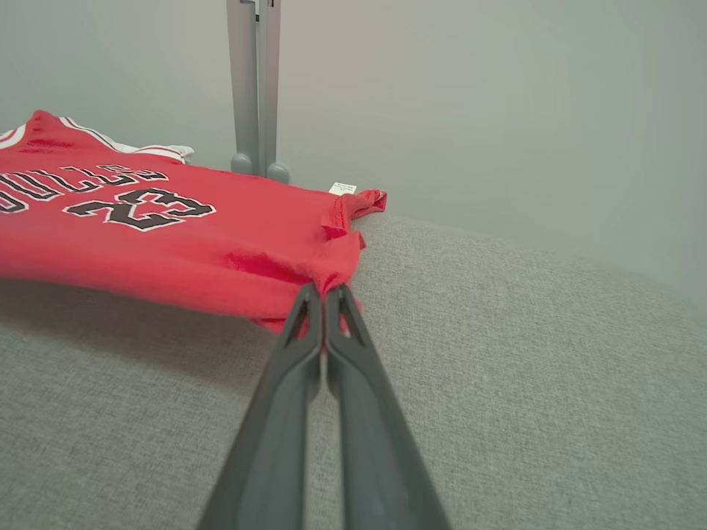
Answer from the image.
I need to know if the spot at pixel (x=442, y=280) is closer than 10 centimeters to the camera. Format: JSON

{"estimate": false}

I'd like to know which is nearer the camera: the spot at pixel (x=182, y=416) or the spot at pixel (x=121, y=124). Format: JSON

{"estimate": "spot at pixel (x=182, y=416)"}

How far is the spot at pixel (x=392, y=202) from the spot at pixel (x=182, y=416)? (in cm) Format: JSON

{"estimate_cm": 52.6}

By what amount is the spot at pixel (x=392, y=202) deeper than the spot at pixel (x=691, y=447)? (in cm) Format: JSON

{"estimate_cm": 41.6}

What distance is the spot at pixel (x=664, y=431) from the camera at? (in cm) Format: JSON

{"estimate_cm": 22.7}

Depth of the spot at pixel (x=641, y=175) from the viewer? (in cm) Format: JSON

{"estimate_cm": 55.3}

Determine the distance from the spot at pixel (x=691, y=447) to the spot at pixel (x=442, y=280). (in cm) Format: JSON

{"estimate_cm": 17.1}

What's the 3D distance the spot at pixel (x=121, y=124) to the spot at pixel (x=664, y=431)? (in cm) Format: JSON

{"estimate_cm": 80.9}

